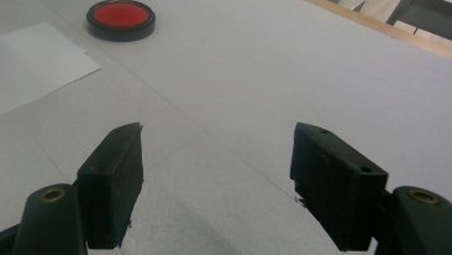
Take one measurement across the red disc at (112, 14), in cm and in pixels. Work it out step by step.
True span ≈ 5.6 cm
Endpoints: (93, 14), (148, 14)
Span in the image = 148 - 93 = 55 px
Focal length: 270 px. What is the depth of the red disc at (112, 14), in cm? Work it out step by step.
Depth = focal length × true span / span in the image = 270 × 5.6 / 55 = 27.5 cm
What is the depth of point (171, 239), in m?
0.140
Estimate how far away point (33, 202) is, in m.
0.063
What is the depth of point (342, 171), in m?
0.071
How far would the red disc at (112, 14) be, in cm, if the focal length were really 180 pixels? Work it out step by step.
Depth = focal length × true span / span in the image = 180 × 5.6 / 55 = 18.3 cm
